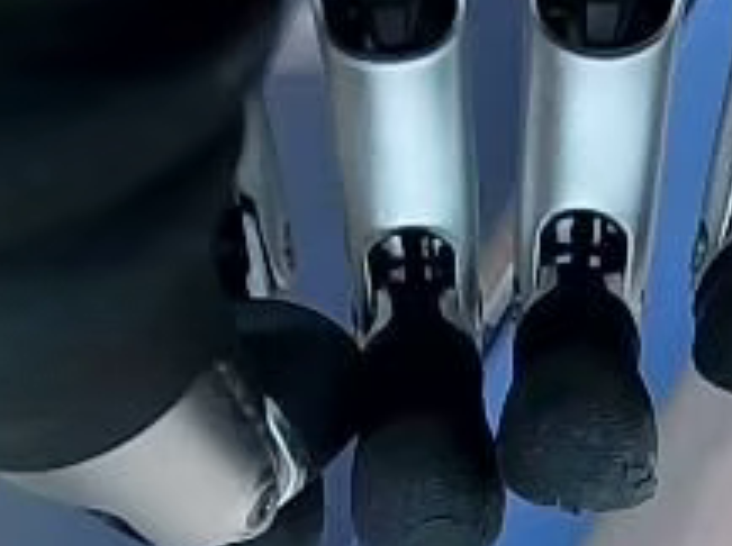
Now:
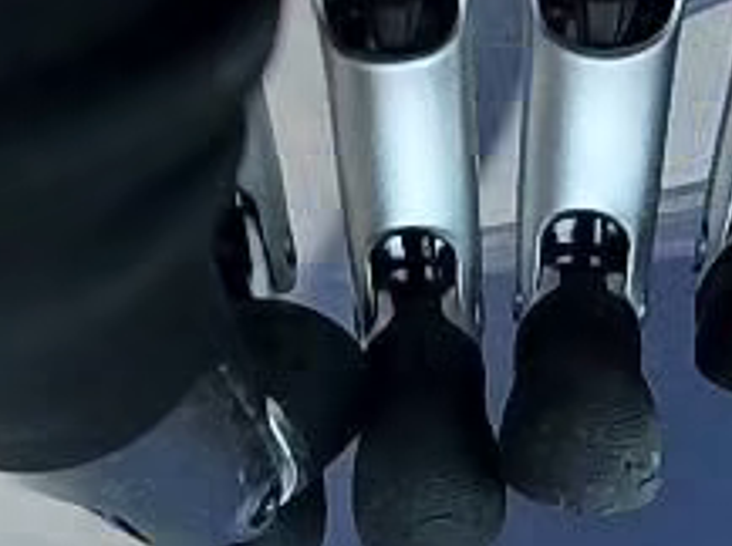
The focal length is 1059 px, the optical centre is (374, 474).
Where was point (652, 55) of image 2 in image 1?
on the gripper
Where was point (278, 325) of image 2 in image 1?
on the gripper
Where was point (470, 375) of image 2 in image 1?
on the gripper
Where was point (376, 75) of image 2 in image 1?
on the gripper
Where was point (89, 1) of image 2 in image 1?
on the gripper
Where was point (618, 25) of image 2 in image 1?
on the gripper
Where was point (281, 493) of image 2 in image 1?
on the gripper
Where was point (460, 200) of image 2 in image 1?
on the gripper
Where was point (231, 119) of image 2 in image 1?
on the gripper
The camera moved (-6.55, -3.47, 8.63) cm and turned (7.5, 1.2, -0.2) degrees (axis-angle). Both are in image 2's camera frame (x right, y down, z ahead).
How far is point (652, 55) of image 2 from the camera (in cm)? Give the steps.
Same point in image 1: it moves with the camera, so can't triangulate
Depth ≈ 12.1 cm
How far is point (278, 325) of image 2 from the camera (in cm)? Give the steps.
Same point in image 1: it moves with the camera, so can't triangulate
Depth ≈ 11.0 cm
